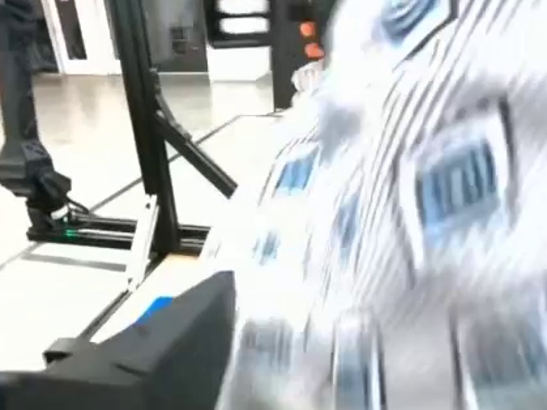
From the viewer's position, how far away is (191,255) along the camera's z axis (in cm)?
70.9

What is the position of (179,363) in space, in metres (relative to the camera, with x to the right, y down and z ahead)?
(-0.015, 0.026, 0.069)

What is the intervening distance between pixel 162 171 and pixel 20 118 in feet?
0.78

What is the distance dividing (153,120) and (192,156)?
0.244 feet

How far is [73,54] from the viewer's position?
5476 millimetres

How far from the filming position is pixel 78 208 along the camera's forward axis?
82.3 centimetres

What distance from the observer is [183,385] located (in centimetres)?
7.1

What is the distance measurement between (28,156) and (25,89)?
10.7cm

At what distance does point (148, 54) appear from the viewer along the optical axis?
0.59 meters

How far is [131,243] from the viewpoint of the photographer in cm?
74.1

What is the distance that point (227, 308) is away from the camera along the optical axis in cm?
9.5

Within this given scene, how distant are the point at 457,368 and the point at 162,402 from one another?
0.154 feet

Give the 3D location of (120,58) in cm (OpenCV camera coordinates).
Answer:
(-20.8, -20.1, 59.0)

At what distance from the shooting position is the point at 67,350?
20.20 inches

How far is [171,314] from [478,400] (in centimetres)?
5.5

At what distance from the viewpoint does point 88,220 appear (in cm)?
80.4

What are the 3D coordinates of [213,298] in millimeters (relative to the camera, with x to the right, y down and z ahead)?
(-12, 19, 86)
